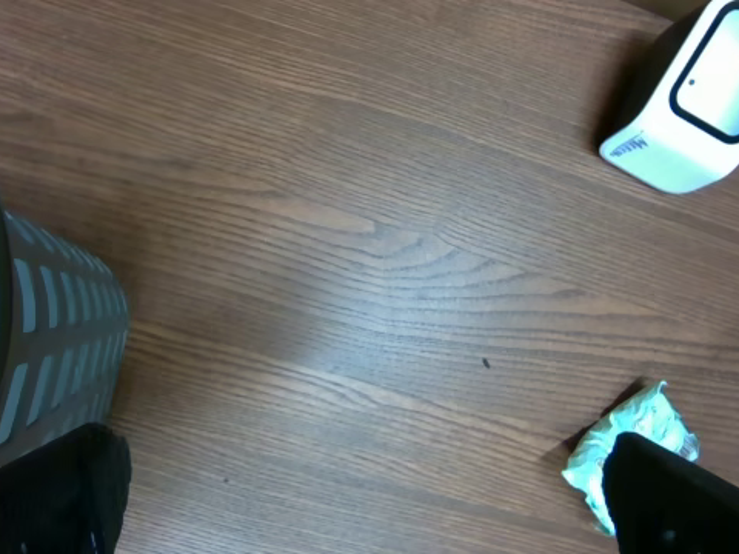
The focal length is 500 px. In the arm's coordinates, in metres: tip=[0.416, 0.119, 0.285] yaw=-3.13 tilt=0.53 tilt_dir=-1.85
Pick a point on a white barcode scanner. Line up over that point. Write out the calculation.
White barcode scanner: at (725, 60)
Where the gripper would land: (295, 340)
Offset right in the image ≈ 0.300 m
Offset up in the image ≈ 0.207 m
Image right, in the arm's axes = (cos(yaw), sin(yaw)) = (cos(-3.13), sin(-3.13)) = (-1.000, -0.012)
Image up, in the arm's axes = (-sin(yaw), cos(yaw)) = (0.012, -1.000)
Move = offset right × image right + offset up × image up = 0.300 × (-1.000, -0.012) + 0.207 × (0.012, -1.000) = (-0.298, -0.211) m
Goal = tip + move = (0.416, 0.119) + (-0.298, -0.211) = (0.118, -0.092) m
Distance to move = √((-0.298)² + (-0.211)²) = 0.365 m
Already lined up (within 0.02 m)? 0.365 ≥ 0.02, so no
